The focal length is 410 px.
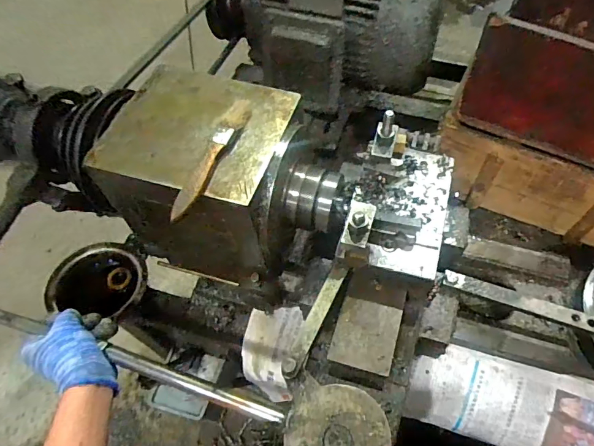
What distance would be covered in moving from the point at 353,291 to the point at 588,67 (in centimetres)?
37.7

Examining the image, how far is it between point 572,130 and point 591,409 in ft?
1.21

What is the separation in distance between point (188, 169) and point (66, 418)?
26.1cm

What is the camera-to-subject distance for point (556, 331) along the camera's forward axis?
484 millimetres

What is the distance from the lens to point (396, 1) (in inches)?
23.42

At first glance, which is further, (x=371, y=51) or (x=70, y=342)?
(x=371, y=51)

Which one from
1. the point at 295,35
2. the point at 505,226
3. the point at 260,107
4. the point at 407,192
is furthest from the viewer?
the point at 505,226

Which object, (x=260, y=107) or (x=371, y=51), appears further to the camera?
(x=371, y=51)

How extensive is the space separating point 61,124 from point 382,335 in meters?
0.45

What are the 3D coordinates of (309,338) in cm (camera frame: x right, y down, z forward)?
(1.4, 12.2, 43.3)

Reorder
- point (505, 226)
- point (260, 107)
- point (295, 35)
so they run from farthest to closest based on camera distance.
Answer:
point (505, 226), point (295, 35), point (260, 107)

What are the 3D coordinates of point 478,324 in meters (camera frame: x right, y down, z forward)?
(0.218, 0.123, 0.475)

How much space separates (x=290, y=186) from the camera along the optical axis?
17.65 inches

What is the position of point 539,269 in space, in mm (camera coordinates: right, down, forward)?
(322, 62, 520)

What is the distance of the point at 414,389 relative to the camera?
55.0cm

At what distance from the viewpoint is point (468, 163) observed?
650 mm

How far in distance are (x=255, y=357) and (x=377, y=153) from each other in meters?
0.35

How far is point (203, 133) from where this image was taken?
44.9cm

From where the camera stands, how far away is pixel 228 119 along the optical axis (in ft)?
1.40

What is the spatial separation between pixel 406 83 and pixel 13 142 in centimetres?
54.7

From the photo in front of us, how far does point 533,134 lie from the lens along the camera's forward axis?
0.55 m

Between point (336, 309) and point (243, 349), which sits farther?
point (243, 349)

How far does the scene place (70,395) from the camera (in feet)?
1.38
